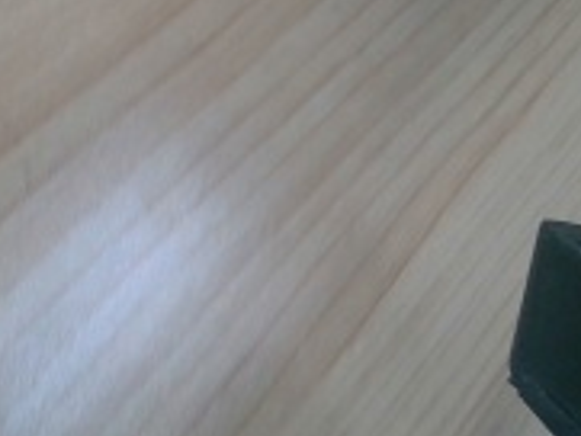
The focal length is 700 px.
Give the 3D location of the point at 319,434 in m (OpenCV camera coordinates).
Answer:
(0.005, 0.037, 0.122)

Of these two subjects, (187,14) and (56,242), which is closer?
(56,242)

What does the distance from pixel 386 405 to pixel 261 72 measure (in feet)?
0.253

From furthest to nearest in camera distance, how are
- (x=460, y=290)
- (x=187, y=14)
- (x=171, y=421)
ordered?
(x=187, y=14) → (x=460, y=290) → (x=171, y=421)

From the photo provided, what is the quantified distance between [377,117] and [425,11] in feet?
0.119

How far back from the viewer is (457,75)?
0.556ft

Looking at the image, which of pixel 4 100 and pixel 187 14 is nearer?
pixel 4 100

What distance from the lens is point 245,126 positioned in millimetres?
151

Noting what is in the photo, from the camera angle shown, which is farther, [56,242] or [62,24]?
[62,24]

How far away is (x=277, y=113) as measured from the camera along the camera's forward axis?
0.154 meters

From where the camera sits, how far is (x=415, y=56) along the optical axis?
17.0cm

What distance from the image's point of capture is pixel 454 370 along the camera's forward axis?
133 mm

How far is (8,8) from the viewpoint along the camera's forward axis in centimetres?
15.6

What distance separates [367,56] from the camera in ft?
0.550

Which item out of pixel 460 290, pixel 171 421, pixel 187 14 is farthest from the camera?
pixel 187 14

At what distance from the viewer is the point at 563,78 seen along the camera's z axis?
0.175 meters

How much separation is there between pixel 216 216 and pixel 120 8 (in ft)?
0.197

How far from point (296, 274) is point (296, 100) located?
0.042m

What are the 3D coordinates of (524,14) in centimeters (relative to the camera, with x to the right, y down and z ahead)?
(5.5, -4.9, 18.4)

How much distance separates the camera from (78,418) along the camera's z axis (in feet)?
0.373

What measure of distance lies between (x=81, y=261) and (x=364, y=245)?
0.181ft

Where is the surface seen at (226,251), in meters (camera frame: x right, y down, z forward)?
(-0.013, 0.007, 0.136)

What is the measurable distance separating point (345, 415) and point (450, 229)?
0.046m
